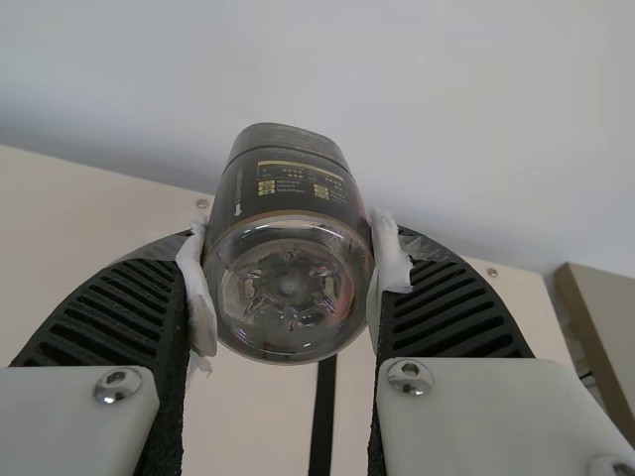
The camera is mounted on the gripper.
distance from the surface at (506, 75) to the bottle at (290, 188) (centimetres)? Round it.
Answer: The distance is about 38 centimeters.
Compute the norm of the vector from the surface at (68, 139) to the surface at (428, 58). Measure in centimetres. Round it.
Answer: 44 centimeters or so.
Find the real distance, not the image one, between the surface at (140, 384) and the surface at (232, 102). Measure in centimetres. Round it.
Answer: Around 43 centimeters.
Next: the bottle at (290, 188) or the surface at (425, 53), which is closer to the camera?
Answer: The nearer one is the bottle at (290, 188).
